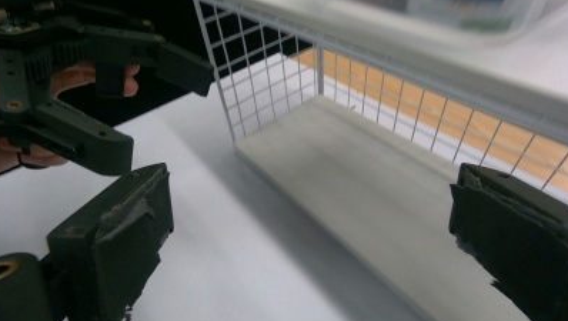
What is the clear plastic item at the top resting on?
The white upper shelf.
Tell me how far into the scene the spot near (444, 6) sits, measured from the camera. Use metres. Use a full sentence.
The spot near (444, 6) sits 0.128 m from the camera.
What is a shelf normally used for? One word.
Storage
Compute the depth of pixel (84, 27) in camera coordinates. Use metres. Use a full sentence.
In camera coordinates, pixel (84, 27) has a depth of 0.187 m.
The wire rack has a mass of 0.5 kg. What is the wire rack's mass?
The wire rack's mass is 0.5 kg.
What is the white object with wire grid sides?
It is a shelf rack.
